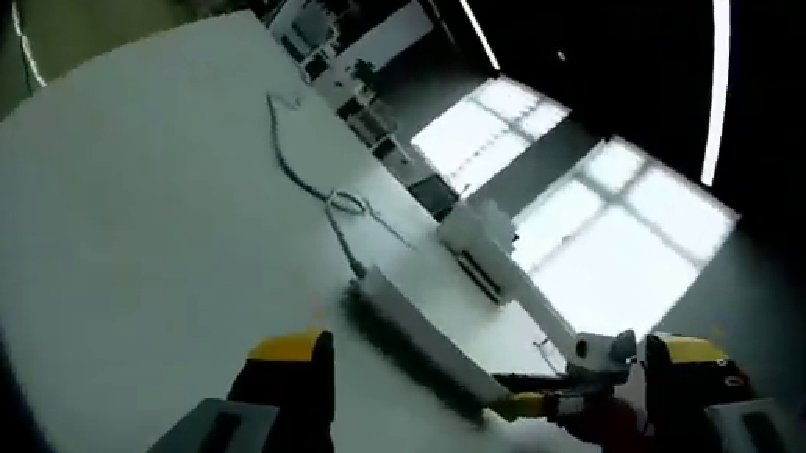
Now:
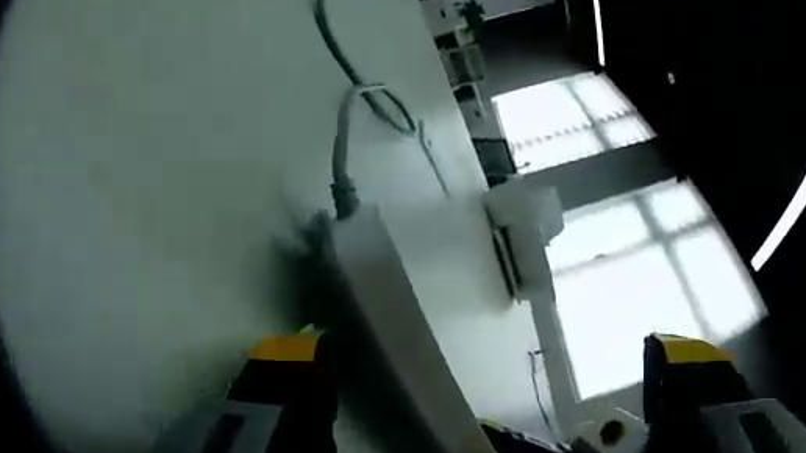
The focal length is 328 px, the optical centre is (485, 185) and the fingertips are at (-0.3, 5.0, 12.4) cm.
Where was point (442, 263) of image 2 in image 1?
[432, 297]
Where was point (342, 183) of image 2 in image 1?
[354, 261]
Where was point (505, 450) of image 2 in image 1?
[516, 383]
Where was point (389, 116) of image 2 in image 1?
[347, 208]
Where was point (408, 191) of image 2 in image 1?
[382, 251]
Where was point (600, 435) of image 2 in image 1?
[576, 353]
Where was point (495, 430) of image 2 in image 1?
[504, 376]
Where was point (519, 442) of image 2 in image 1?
[522, 379]
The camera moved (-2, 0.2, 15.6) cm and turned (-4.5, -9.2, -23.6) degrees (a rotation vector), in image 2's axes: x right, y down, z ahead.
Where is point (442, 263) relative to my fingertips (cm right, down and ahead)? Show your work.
Same point in image 1: (432, 297)
Lens distortion: too large to triangulate
Depth by eye ≈ 37.0 cm
Right of the camera ≈ -4.9 cm
Down from the camera ≈ 9.0 cm
From the fingertips = (right, down, depth) - fingertips = (-4.9, 9.0, 37.0) - (-0.3, 5.0, 12.4) = (-4.6, 4.0, 24.6) cm
Would the fingertips close on that exact spot? no
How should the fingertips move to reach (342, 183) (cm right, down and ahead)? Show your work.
Same point in image 1: (354, 261)
Lens distortion: too large to triangulate
Depth by eye ≈ 13.7 cm
Right of the camera ≈ -6.4 cm
Down from the camera ≈ -0.1 cm
From the fingertips = (right, down, depth) - fingertips = (-6.4, -0.1, 13.7) - (-0.3, 5.0, 12.4) = (-6.1, -5.1, 1.3) cm
Would the fingertips close on that exact spot? no
